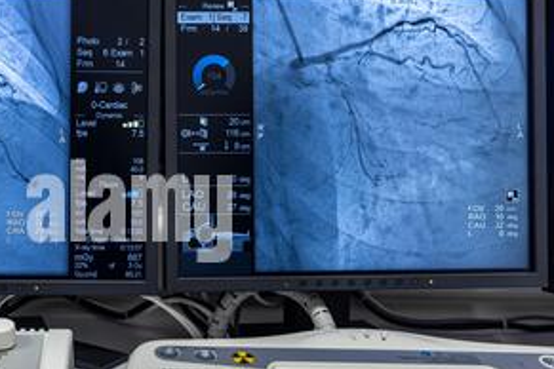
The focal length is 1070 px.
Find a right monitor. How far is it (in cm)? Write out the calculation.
Pixel: (356, 130)
Edge pixels: (166, 115), (543, 145)
Apparent size = sqrt((543 - 166)**2 + (145 - 115)**2) = 378 px
Actual size ~ 40.8 cm
Distance from the camera = focal length * actual size / apparent size = 1070 * 40.8 / 378 = 115.5 cm
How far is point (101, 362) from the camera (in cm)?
118.3
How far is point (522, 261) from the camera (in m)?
1.172
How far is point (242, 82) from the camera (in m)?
1.148
